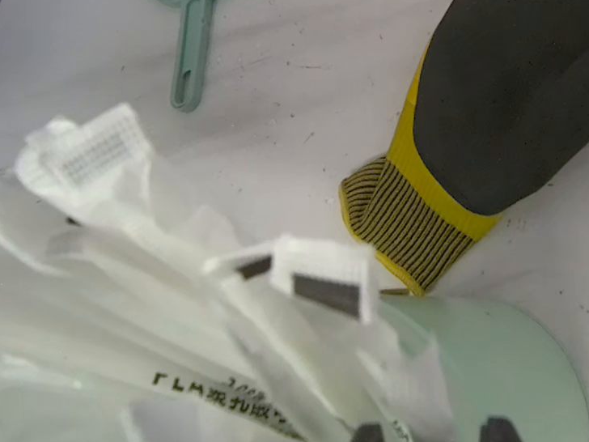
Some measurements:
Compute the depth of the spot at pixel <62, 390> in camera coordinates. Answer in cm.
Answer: 10.9 cm.
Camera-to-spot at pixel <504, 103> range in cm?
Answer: 25.0 cm.
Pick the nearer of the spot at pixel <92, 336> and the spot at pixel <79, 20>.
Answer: The spot at pixel <92, 336>.
